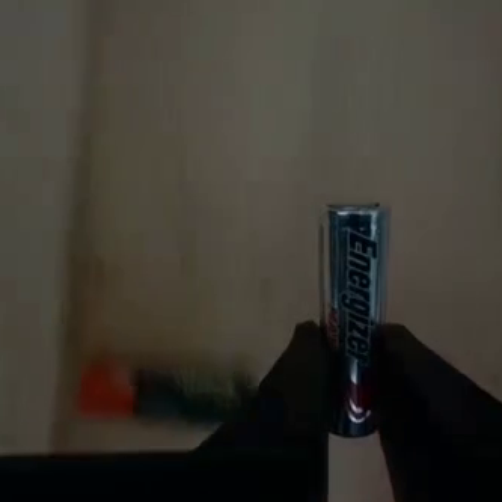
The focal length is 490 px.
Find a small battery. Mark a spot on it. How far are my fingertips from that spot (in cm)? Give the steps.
Where the fingertips would meet: at (356, 349), depth ≈ 11.0 cm
Small battery: at (353, 222), depth ≈ 8.5 cm
Ahead = object depth - fingertip depth = 8.5 - 11.0 = -2.5 cm
Right of the fingertips ≈ -0.3 cm
Down from the fingertips ≈ -2.6 cm
Distance = sqrt(ahead^2 + right^2 + down^2) = sqrt((-2.5)^2 + (-0.3)^2 + (-2.6)^2) = 3.6 cm
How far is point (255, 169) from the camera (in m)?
0.139
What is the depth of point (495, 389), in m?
0.153
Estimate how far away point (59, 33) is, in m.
0.131
